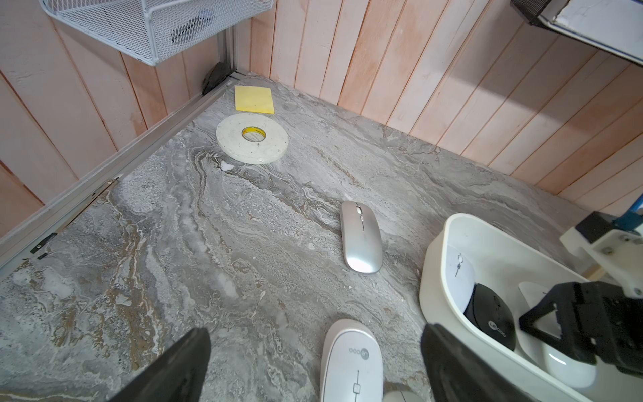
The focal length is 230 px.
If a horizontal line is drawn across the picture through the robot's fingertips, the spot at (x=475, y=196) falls above it.
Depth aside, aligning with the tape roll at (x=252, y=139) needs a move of 113 millimetres left and 6 millimetres up.
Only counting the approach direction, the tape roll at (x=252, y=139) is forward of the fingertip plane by 342 millimetres.
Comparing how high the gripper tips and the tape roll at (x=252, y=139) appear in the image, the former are lower.
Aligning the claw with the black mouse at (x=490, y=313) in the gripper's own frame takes 210 millimetres right and 142 millimetres down.
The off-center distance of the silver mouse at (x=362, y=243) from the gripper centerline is 62 millimetres right.
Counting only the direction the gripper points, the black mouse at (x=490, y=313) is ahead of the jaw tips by 124 millimetres.
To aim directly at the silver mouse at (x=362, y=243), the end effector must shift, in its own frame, down.
